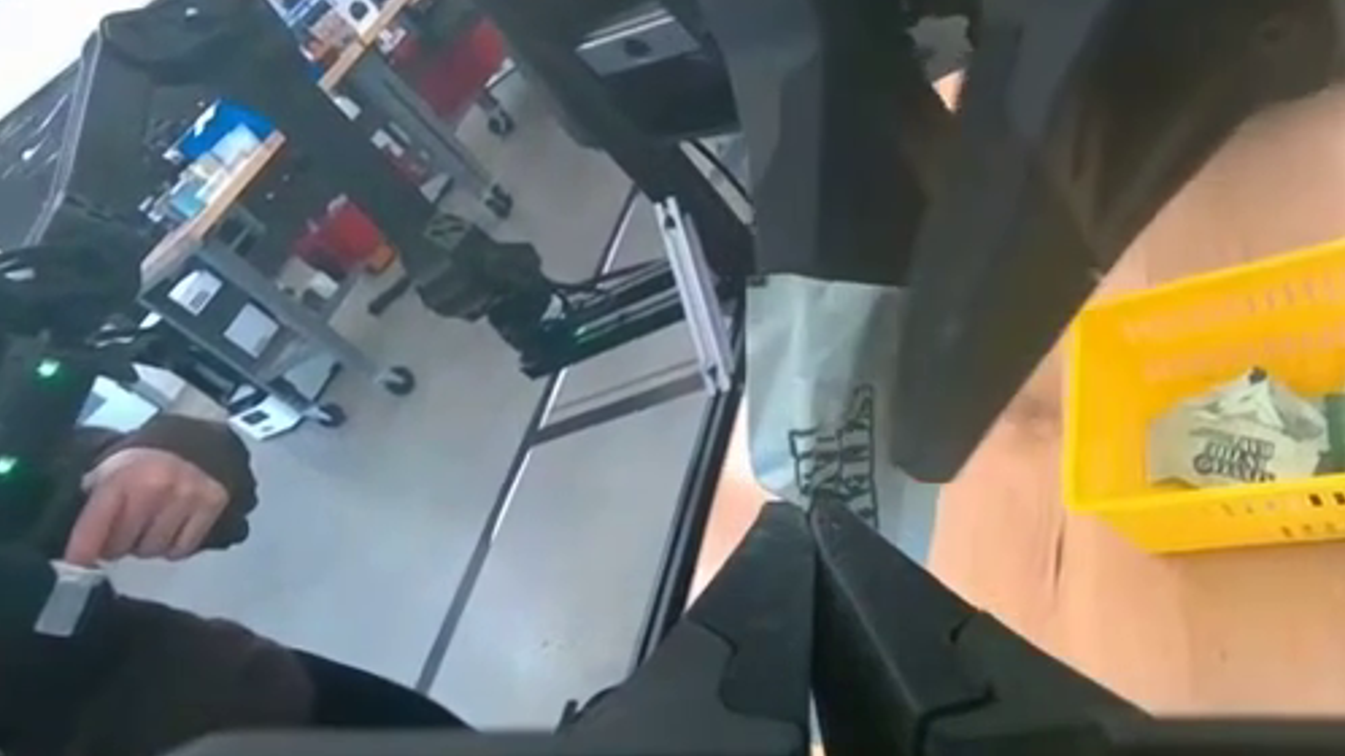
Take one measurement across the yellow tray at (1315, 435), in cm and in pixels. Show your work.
Physical size ≈ 11.4 cm
Edges: (1275, 258), (1339, 537)
Size in pixels = √((1339 − 1275)² + (537 − 258)²) = 286 px
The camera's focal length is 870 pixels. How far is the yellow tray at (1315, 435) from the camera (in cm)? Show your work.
Depth = focal length × physical size / size in pixels = 870 × 11.4 / 286 = 34.7 cm
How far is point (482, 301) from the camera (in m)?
0.801
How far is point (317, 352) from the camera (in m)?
3.380
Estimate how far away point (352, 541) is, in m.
2.782
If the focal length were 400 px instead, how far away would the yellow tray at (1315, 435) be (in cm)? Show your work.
Depth = focal length × physical size / size in pixels = 400 × 11.4 / 286 = 15.9 cm
